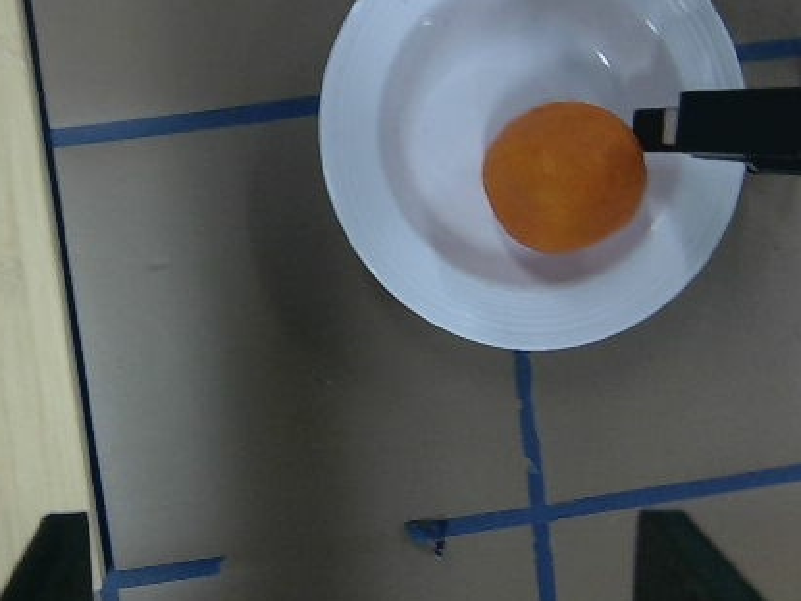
Measured along the approach axis, the fingertips are short of the plate at (436, 39) by 31.8 cm.
From the hand's current position, the plate at (436, 39) is to the right.
The up/down offset of the plate at (436, 39) from the tool axis, in the tool frame, is 11.4 cm up.
